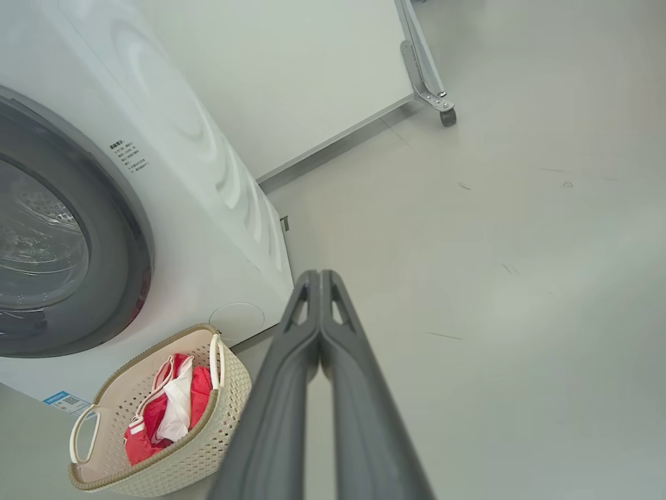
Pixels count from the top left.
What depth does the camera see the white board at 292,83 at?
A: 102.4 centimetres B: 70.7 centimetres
A

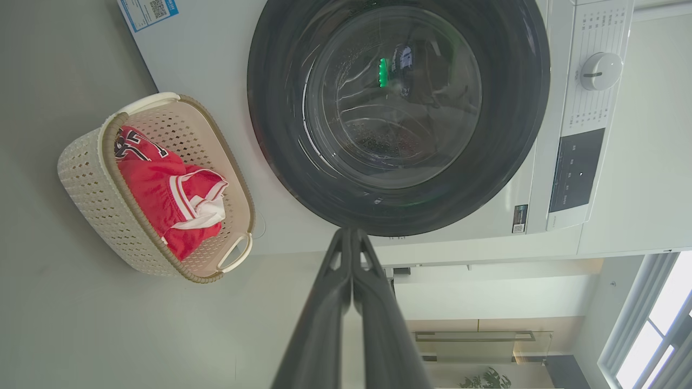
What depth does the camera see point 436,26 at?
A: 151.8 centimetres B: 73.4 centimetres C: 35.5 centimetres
C

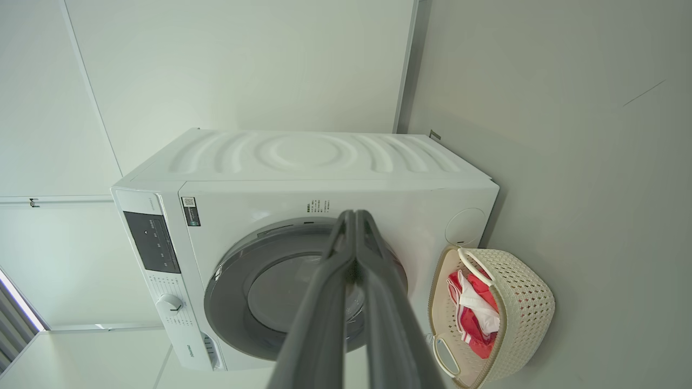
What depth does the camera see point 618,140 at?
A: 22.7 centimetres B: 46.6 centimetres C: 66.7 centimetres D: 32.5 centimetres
D

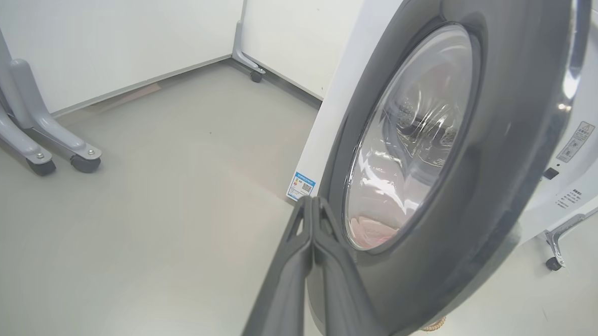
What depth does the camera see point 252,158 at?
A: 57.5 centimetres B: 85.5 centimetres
B

